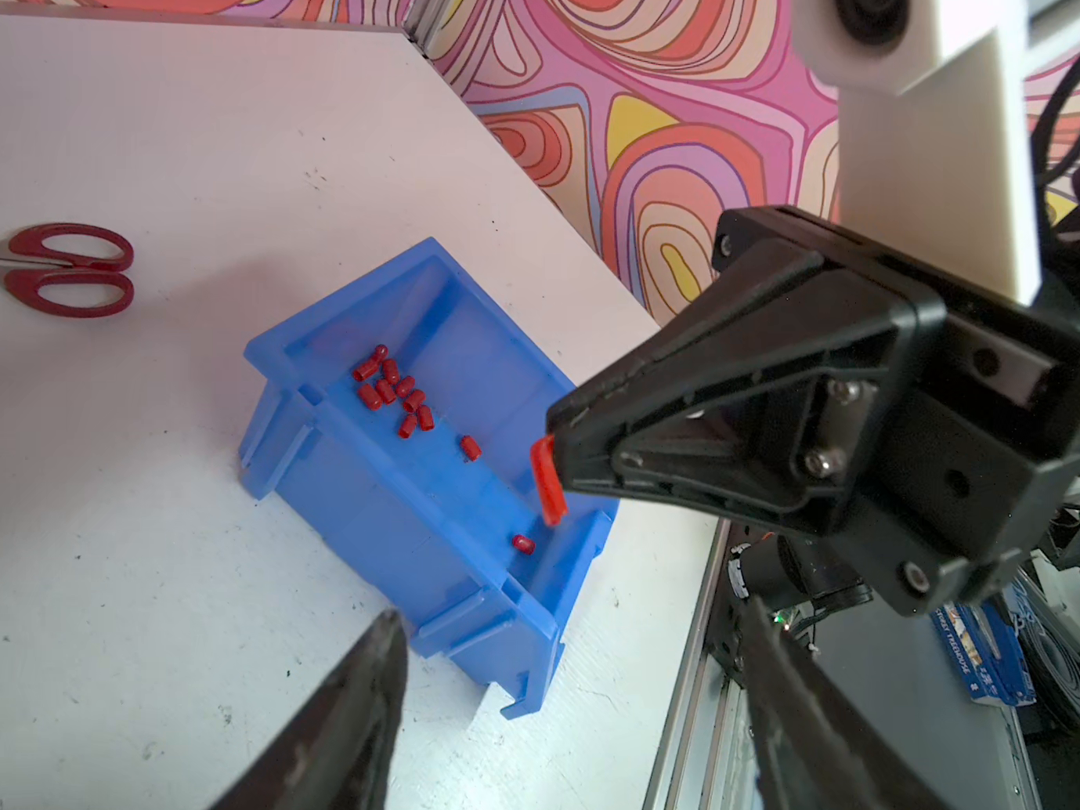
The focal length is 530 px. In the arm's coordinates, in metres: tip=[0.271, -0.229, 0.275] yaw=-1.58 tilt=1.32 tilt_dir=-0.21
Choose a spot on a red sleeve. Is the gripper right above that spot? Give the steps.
Red sleeve: at (548, 480)
Where the gripper would land: (229, 801)
Offset right in the picture ~ 0.000 m
Offset up in the picture ~ 0.035 m
Picture right, in the arm's axes = (cos(yaw), sin(yaw)) = (cos(-1.58), sin(-1.58)) = (-0.009, -1.000)
Picture up, in the arm's axes = (-sin(yaw), cos(yaw)) = (1.000, -0.009)
Move = offset right * picture right + offset up * picture up = 0.000 * (-0.009, -1.000) + 0.035 * (1.000, -0.009) = (0.035, 0.000) m
New position = tip + move = (0.271, -0.229) + (0.035, 0.000) = (0.306, -0.229) m
Length of the move = sqrt(0.035**2 + 0.000**2) = 0.035 m
Lined up (within 0.02 m)? 0.035 >= 0.02, so no
